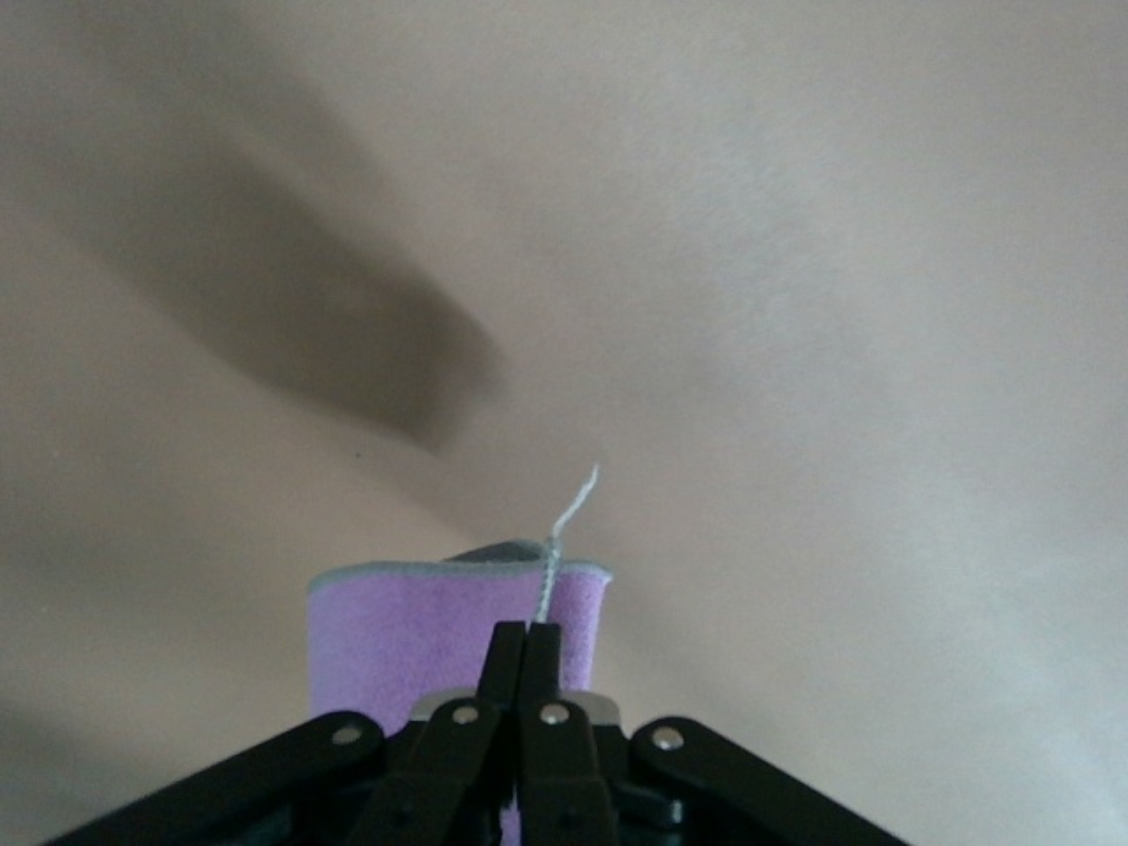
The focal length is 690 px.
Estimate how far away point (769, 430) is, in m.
0.362
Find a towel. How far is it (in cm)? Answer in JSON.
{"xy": [399, 635], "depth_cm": 18.8}
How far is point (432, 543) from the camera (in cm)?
39.3
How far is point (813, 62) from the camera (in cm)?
25.4
